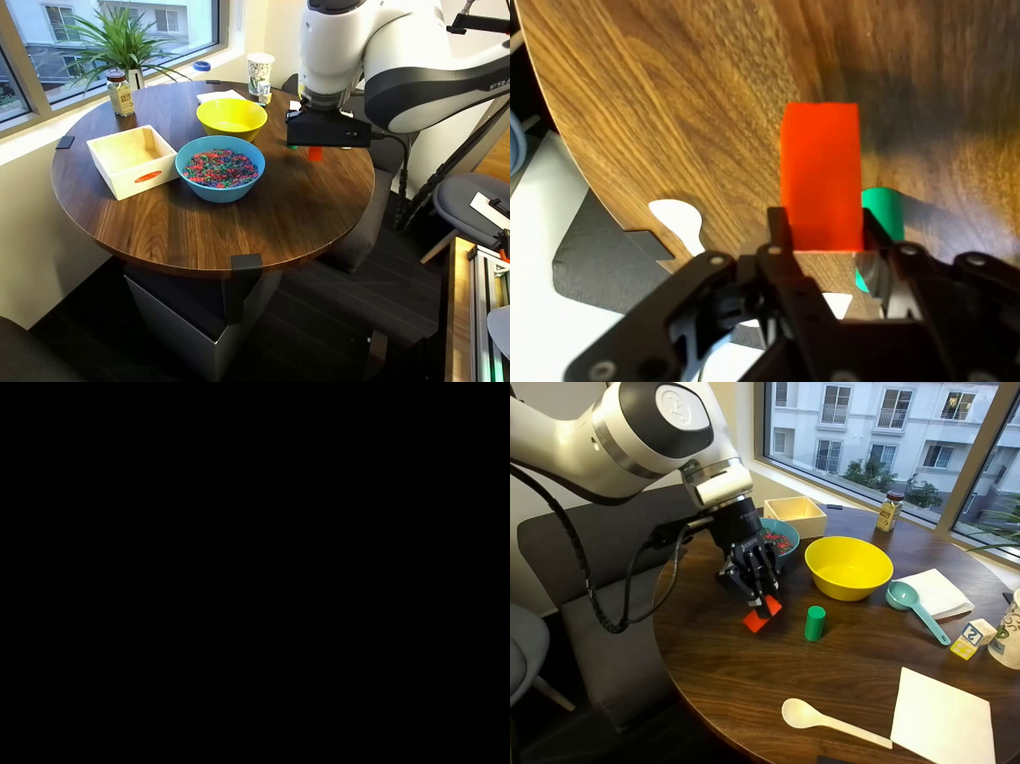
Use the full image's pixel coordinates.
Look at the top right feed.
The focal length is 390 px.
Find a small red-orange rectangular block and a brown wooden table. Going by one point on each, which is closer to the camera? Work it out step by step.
Small red-orange rectangular block: at (823, 170), depth ≈ 15.5 cm
Brown wooden table: at (702, 105), depth ≈ 21.9 cm
Compare the depths: 15.5 < 21.9
Answer: small red-orange rectangular block
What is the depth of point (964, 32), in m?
0.166
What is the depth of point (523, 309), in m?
1.388
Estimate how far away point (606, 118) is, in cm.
23.7
